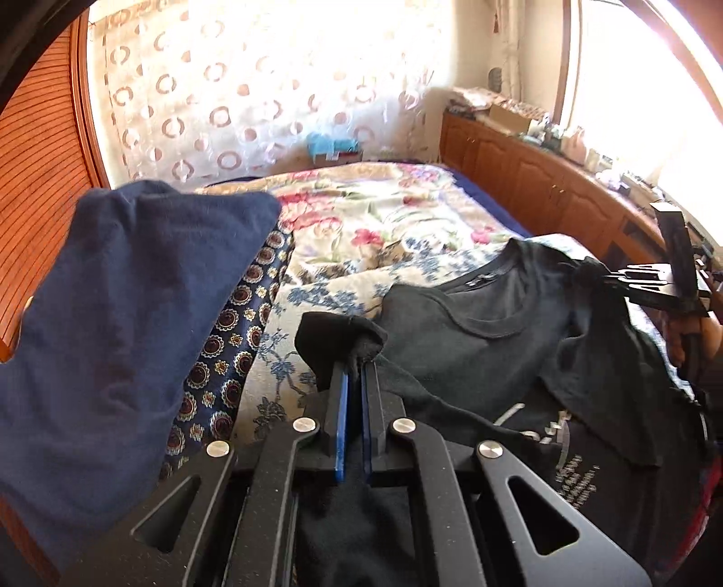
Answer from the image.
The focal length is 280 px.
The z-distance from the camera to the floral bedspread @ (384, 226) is 82 cm.
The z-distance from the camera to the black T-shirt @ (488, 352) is 20 cm.
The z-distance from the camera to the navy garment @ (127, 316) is 10 cm.
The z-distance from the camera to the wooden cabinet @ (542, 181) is 114 cm.
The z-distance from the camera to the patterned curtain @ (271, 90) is 129 cm.
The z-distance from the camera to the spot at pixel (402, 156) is 184 cm.
